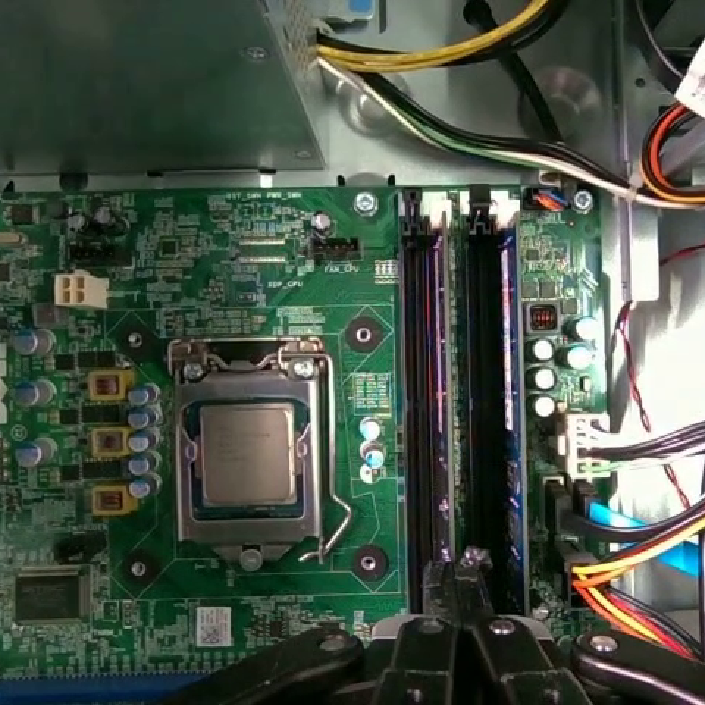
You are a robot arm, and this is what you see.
[request] In a right-to-left scan of the image, is the green motherboard seen at 226,237 met after or before the midpoint?
[reply] after
[request] Is the green motherboard seen at 226,237 closest to the right or left edge of the photo?
[reply] left
